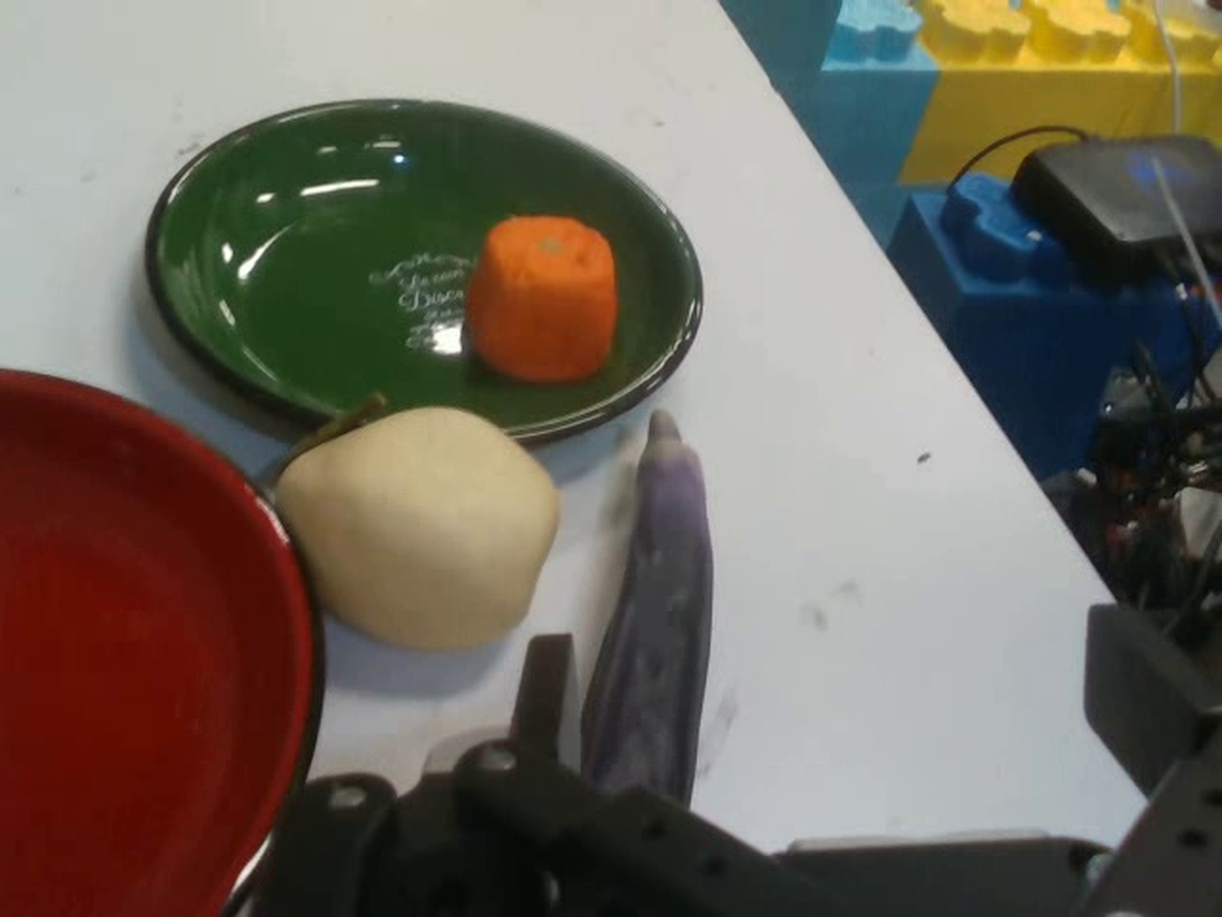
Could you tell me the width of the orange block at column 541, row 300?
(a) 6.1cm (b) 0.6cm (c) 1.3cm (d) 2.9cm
(a)
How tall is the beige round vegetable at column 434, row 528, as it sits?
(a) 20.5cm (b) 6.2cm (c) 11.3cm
(b)
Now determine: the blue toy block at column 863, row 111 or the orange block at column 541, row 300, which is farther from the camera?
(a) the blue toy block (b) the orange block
(a)
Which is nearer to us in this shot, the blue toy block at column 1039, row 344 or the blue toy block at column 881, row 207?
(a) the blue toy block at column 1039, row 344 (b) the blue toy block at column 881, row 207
(a)
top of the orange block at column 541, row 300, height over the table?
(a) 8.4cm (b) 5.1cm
(b)
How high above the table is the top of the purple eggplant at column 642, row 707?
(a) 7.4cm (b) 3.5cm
(b)
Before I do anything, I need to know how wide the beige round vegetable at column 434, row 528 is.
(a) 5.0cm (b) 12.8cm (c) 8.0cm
(c)
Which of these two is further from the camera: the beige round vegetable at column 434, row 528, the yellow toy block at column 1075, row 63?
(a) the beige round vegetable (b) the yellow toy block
(b)
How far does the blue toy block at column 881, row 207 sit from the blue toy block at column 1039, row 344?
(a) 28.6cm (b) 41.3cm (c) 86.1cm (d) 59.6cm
(b)
